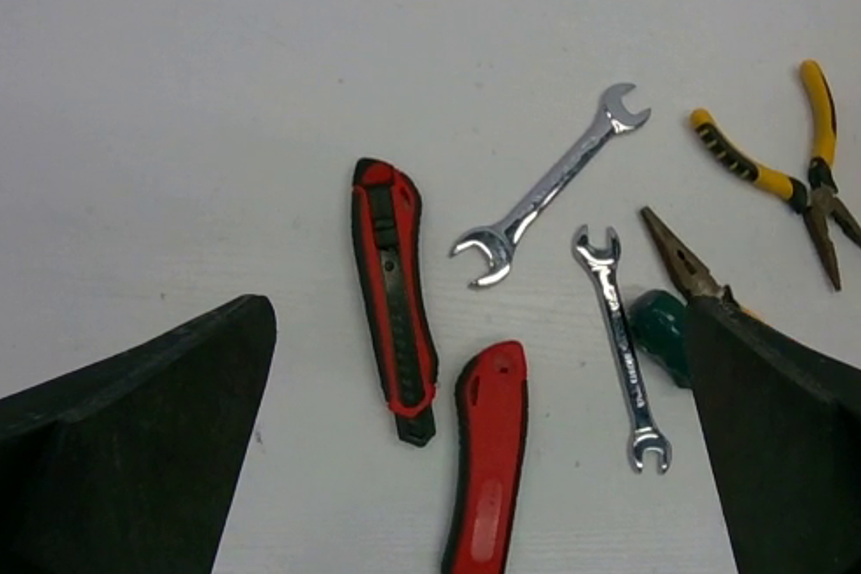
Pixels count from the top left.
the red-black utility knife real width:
0.032 m
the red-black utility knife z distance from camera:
0.365 m
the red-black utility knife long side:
0.152 m
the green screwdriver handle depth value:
0.382 m
